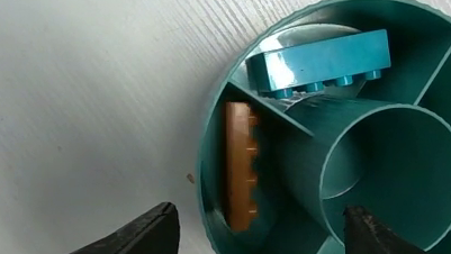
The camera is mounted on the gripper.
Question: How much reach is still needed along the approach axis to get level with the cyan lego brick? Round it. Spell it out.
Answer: nine centimetres

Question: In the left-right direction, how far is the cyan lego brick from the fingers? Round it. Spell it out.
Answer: right by two centimetres

